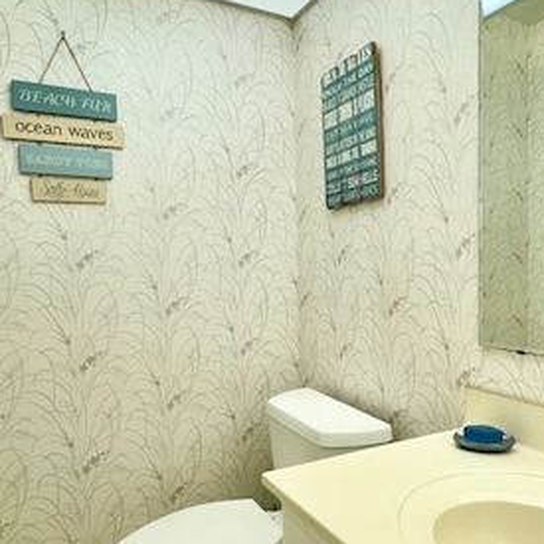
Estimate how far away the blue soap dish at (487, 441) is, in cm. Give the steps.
Opposite edges: (453, 437), (514, 440)
Actual size ≈ 12.4 cm
Size in pixels = √((514 − 453)² + (440 − 437)²) = 61 px
Focal length ≈ 500 px
Depth = focal length × actual size ÷ size in pixels = 500 × 12.4 ÷ 61 = 101.6 cm
